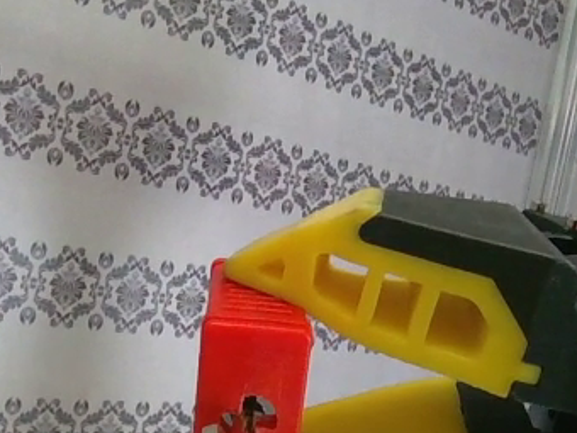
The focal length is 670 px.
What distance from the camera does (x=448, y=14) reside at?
78.7 cm

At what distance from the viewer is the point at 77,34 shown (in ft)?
1.819

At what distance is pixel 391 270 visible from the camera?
0.406 ft

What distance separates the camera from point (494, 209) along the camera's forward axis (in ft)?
0.495

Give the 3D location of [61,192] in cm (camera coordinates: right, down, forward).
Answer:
(-19.1, -2.0, 55.4)

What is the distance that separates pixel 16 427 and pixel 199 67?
1.171 feet

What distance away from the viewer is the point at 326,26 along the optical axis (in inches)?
27.34

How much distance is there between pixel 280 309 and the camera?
0.428 ft

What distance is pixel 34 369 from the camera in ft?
1.800

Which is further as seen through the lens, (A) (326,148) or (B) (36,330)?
(A) (326,148)

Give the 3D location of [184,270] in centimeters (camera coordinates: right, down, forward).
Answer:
(-9.8, 5.1, 62.3)

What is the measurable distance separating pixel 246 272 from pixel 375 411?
4.4 centimetres

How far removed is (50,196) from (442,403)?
463 millimetres

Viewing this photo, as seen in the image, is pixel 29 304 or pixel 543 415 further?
pixel 29 304

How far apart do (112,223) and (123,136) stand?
0.076 metres

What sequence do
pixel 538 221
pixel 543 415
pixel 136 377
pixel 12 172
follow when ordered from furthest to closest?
pixel 136 377, pixel 12 172, pixel 538 221, pixel 543 415

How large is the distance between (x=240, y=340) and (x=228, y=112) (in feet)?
1.751

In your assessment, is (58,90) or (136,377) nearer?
(58,90)

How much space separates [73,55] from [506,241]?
0.506 metres

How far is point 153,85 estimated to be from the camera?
23.44 inches

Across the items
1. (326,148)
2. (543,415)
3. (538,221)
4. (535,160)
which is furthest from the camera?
(535,160)

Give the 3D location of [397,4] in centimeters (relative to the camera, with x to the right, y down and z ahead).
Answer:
(11.6, -22.6, 74.5)

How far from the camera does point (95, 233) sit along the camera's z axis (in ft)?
1.879
